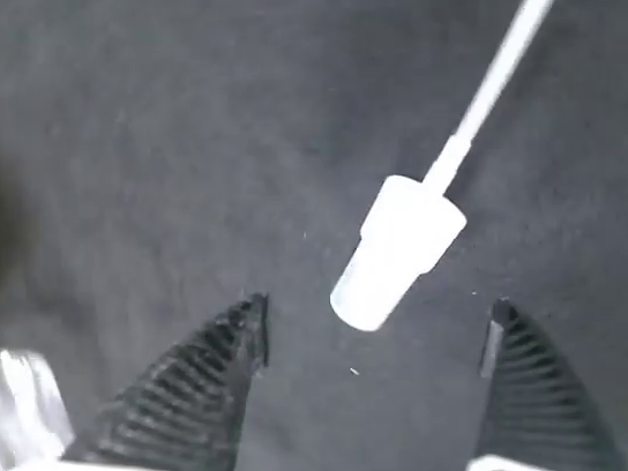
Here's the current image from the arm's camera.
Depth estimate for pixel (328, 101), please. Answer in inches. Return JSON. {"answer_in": 5.5}
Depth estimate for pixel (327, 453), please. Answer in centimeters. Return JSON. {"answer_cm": 18.9}
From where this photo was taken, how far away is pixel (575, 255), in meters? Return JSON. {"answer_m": 0.152}
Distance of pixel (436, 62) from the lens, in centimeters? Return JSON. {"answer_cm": 13.5}
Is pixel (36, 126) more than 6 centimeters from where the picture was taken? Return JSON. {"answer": true}
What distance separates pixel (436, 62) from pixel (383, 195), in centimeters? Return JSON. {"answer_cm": 3.7}
